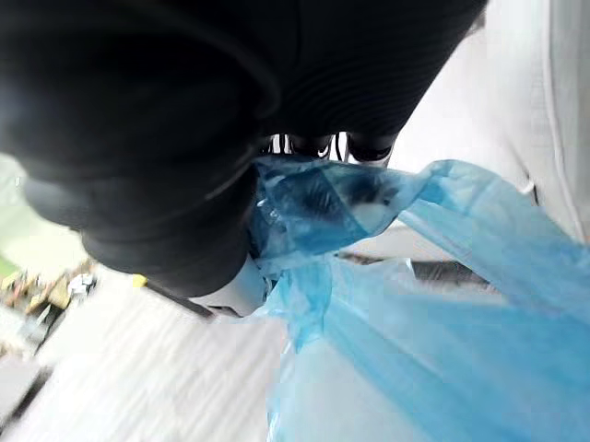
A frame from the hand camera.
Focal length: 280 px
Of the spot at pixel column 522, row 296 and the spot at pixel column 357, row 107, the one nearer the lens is the spot at pixel column 357, row 107.
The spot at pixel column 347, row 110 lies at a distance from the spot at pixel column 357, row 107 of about 0.3 centimetres.
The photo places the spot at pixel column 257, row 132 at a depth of 6.5 centimetres.
